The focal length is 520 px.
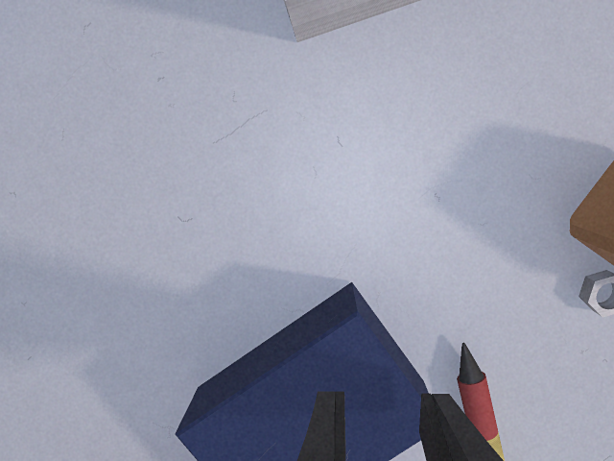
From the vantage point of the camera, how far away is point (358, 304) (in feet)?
0.38

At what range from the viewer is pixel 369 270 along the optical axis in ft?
0.42

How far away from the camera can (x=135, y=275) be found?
13.2 cm

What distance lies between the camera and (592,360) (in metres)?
0.13

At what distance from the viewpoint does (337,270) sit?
13.0 cm

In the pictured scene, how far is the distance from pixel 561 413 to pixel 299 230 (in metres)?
0.09

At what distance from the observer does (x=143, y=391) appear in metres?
0.14

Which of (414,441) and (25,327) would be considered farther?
(25,327)

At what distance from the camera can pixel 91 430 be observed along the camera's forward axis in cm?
14.0

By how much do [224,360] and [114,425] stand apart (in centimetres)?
3.4

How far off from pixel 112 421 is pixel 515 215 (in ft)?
0.38

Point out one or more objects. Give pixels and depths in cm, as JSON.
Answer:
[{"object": "block", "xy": [289, 379], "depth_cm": 11.1}]

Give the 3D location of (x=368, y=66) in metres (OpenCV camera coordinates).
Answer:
(0.014, -0.038, 0.120)

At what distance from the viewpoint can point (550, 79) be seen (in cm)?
12.0

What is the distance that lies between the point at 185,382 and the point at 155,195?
4.9 cm

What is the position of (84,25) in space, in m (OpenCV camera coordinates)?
(-0.050, -0.046, 0.121)
